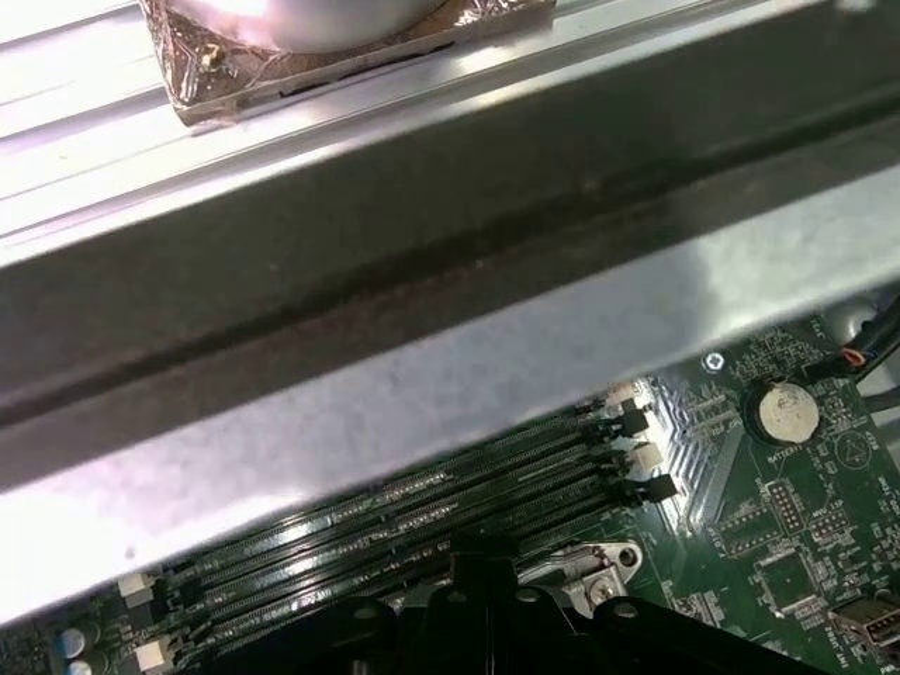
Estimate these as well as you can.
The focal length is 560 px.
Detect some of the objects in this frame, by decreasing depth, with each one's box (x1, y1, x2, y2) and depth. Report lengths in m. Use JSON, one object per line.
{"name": "copper metallic box", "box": [141, 0, 555, 125], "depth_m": 0.217}
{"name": "black cable", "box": [863, 387, 900, 413], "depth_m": 0.204}
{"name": "black cable", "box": [847, 295, 900, 354], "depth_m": 0.202}
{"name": "black cable", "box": [852, 328, 900, 382], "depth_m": 0.200}
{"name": "green circuit board", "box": [592, 319, 900, 675], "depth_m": 0.179}

